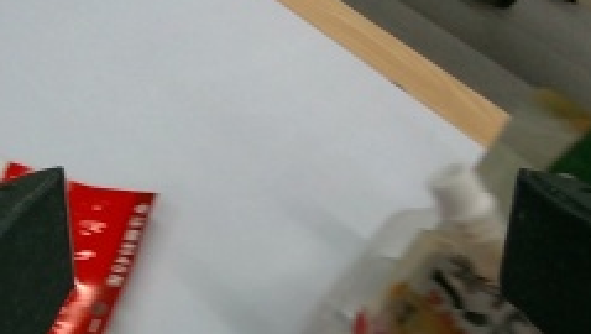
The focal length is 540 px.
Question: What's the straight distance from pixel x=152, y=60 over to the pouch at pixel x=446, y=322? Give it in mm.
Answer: about 293 mm

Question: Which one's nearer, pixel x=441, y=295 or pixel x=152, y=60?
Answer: pixel x=441, y=295

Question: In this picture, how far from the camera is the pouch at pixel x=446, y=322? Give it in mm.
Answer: about 245 mm

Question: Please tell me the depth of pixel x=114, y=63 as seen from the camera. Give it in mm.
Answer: about 405 mm

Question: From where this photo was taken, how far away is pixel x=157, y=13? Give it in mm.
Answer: about 452 mm

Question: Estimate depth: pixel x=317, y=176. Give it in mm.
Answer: about 397 mm

